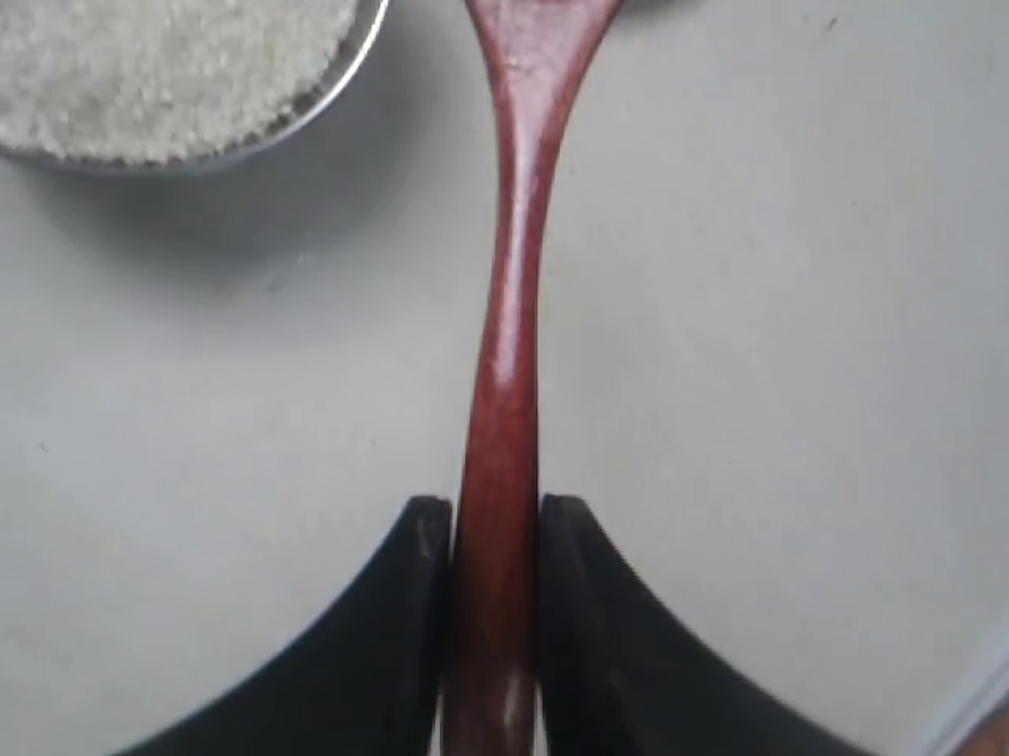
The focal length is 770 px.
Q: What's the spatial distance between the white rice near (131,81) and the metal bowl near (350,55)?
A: The distance is about 5.3 cm.
